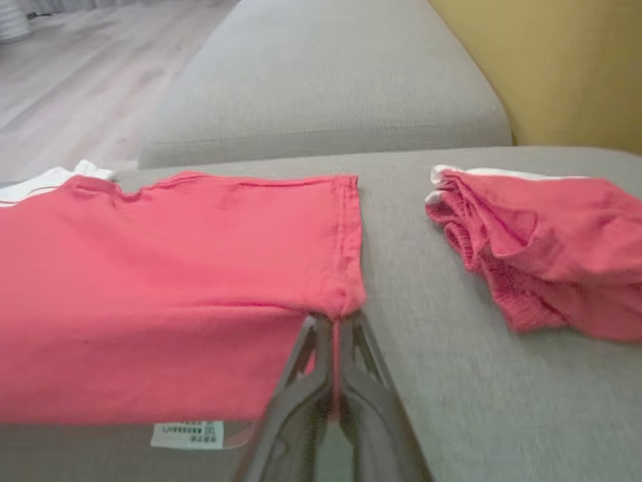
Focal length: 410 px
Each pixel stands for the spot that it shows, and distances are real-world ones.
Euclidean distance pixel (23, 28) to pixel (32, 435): 351.5 cm.
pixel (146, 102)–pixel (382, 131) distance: 140.3 cm.
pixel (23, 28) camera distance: 284.2 cm.
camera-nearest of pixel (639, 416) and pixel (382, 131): Pixel (639, 416).
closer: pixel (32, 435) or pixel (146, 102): Pixel (32, 435).
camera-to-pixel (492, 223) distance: 23.6 cm.
